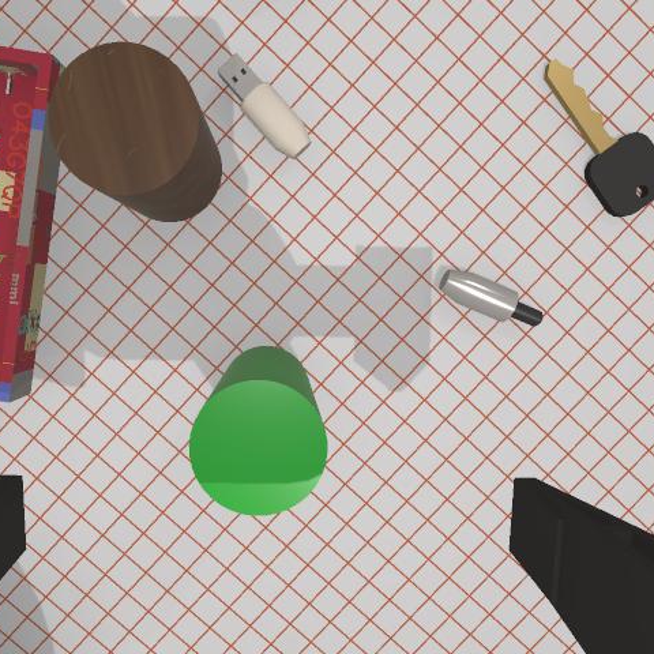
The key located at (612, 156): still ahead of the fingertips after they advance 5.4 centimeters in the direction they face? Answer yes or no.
Yes

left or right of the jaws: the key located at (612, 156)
Right

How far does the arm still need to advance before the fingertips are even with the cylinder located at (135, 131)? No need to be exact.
3 centimeters

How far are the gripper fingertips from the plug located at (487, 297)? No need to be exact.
10 centimeters

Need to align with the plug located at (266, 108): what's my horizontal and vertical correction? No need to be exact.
Left 0 centimeters; up 10 centimeters

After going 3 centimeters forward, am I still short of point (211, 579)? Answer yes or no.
Yes

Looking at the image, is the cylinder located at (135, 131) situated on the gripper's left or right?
Left

